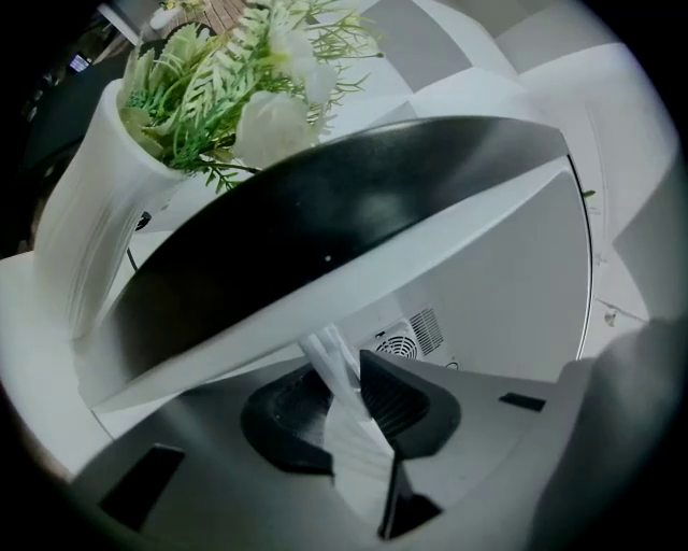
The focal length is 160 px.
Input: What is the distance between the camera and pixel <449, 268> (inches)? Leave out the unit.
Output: 8.5
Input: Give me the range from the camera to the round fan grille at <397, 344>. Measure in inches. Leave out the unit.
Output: 9.6
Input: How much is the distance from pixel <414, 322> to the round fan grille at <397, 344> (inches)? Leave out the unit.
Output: 1.8
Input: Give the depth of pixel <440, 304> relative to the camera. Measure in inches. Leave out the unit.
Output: 9.9
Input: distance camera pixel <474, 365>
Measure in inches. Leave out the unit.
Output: 9.0
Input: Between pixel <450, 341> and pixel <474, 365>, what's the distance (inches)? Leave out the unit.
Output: 2.6
